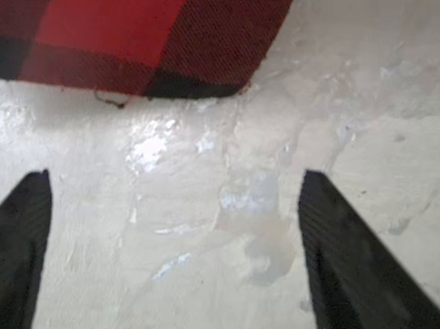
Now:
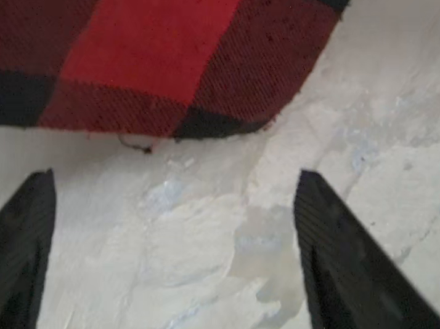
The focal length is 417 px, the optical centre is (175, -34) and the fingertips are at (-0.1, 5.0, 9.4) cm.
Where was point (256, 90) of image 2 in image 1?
[220, 56]
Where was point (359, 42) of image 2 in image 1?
[334, 14]
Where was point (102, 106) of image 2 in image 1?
[74, 65]
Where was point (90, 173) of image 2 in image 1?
[79, 127]
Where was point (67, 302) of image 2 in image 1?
[68, 238]
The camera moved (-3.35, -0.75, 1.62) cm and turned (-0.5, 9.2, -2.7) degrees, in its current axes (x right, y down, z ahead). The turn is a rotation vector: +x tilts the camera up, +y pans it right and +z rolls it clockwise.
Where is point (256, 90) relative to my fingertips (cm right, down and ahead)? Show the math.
Same point in image 1: (220, 56)
Lens distortion: small
With the camera's turn undone = (220, 56) rotated by (0.5, -9.2, 2.7) degrees = (149, 52)
Shift in x = 149 − 256 = -107 px
Pixels from centre = 149 − 175 = -26 px
Depth = (focal length × move right − pixels from centre × move ahead) ÷ shift = (417 × (-3.35) − (-26) × 1.62) ÷ (-107) = (-1396.95 − (-42.12)) ÷ (-107) = -1354.83 ÷ (-107) = 12.7 cm
Right of the camera ≈ 2.5 cm
Down from the camera ≈ 3.5 cm
From the fingertips = (right, down, depth) − fingertips = (2.5, 3.5, 12.7) − (-0.1, 5.0, 9.4) = (2.6, -1.5, 3.3) cm
If I closed now, would that point be between the fingertips? no
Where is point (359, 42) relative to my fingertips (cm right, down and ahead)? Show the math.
Same point in image 1: (334, 14)
Lens distortion: small
With the camera's turn undone = (334, 14) rotated by (0.5, -9.2, 2.7) degrees = (259, 14)
Shift in x = 259 − 359 = -100 px
Pixels from centre = 259 − 175 = 84 px
Depth = (focal length × move right − pixels from centre × move ahead) ÷ shift = (417 × (-3.35) − 84 × 1.62) ÷ (-100) = (-1396.95 − 136.08) ÷ (-100) = -1533.03 ÷ (-100) = 15.3 cm
Right of the camera ≈ 6.8 cm
Down from the camera ≈ 2.6 cm
From the fingertips = (right, down, depth) − fingertips = (6.8, 2.6, 15.3) − (-0.1, 5.0, 9.4) = (6.9, -2.4, 5.9) cm
If I closed now, would that point be between the fingertips? no
